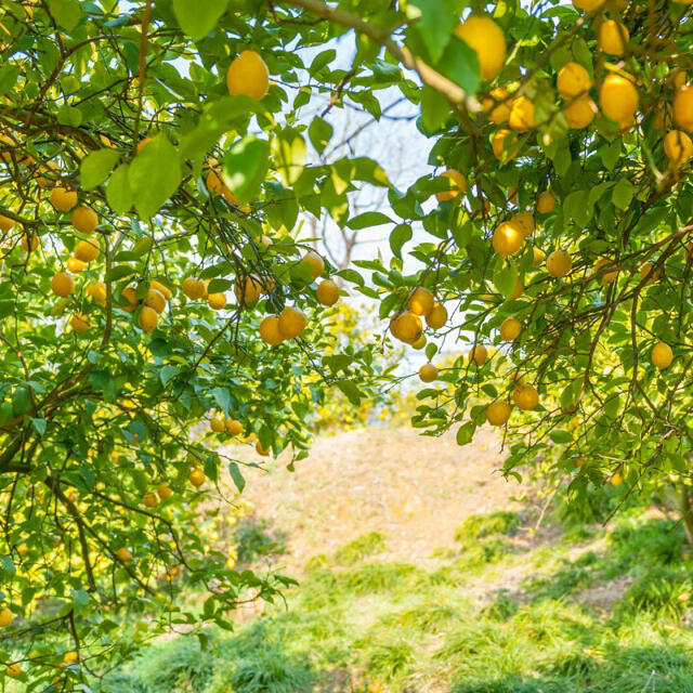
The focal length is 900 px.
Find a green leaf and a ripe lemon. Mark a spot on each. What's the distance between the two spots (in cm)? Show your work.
Green leaf: at (154, 175), depth: about 103.5 cm
Ripe lemon: at (484, 42), depth: about 103.1 cm
Offset in the image plane: about 40.9 cm
Depth offset = 103.5 - 103.1 = 0.4 cm
Distance = sqrt(offset in the image plane^2 + depth offset^2) = sqrt(40.9^2 + 0.4^2) = 40.9 cm
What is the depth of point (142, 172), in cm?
103.0
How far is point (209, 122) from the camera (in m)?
1.01
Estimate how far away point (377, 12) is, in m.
1.13
